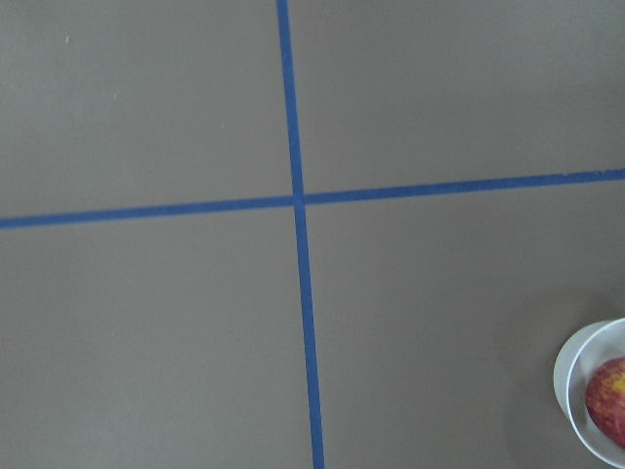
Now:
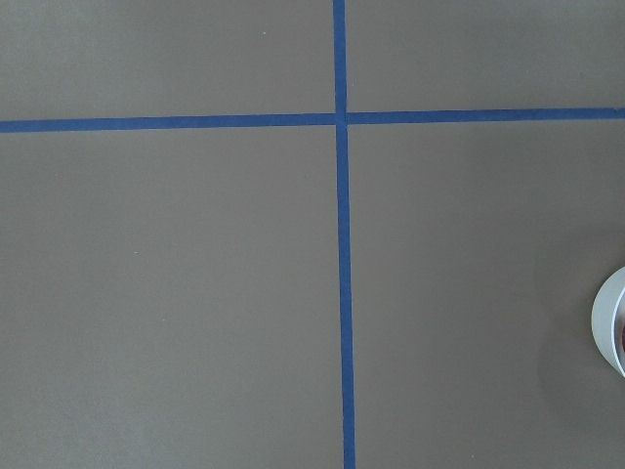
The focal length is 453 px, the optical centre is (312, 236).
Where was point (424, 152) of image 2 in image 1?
[379, 227]
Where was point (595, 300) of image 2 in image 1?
[555, 363]
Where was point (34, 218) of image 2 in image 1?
[21, 307]
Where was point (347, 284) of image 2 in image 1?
[313, 357]
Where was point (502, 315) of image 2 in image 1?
[465, 380]
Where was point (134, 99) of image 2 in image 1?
[107, 193]
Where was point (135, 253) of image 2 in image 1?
[113, 336]
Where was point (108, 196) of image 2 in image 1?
[87, 284]
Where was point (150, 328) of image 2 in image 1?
[130, 406]
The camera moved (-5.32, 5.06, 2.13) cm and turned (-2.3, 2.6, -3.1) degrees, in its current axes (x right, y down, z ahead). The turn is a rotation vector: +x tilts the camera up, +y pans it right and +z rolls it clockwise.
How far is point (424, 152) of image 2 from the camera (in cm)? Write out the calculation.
In image 1: (379, 227)
Lens distortion: small
With the camera's turn undone = (379, 227) rotated by (2.3, -2.6, 3.1) degrees = (359, 212)
Shift in x = 359 - 424 = -65 px
Pixels from centre = 359 - 312 = 47 px
Depth = (focal length · move right - pixels from centre · move ahead) / shift = (453 · (-5.32) - 47 · 2.13) / (-65) = (-2409.96 - 100.11) / (-65) = -2510.07 / (-65) = 38.6 cm
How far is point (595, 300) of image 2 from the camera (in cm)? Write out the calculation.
In image 1: (555, 363)
Lens distortion: small
With the camera's turn undone = (555, 363) rotated by (2.3, -2.6, 3.1) degrees = (520, 353)
Shift in x = 520 - 595 = -75 px
Pixels from centre = 520 - 312 = 208 px
Depth = (focal length · move right - pixels from centre · move ahead) / shift = (453 · (-5.32) - 208 · 2.13) / (-75) = (-2409.96 - 443.04) / (-75) = -2853 / (-75) = 38.0 cm
